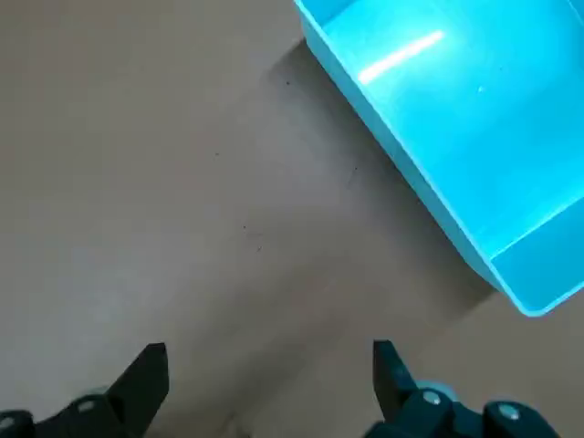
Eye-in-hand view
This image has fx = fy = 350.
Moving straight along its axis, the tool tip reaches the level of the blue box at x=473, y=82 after 22 cm.
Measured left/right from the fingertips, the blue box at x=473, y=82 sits 19 cm to the right.
